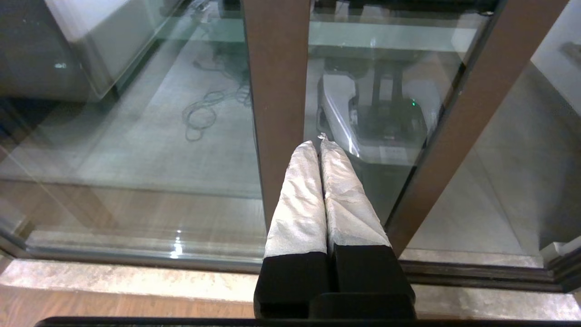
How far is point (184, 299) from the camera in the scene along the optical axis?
0.689m

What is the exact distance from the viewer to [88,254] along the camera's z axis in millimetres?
750

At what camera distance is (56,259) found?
0.762m

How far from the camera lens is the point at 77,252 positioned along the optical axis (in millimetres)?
752

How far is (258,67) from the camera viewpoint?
0.240 meters

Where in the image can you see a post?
(277, 90)
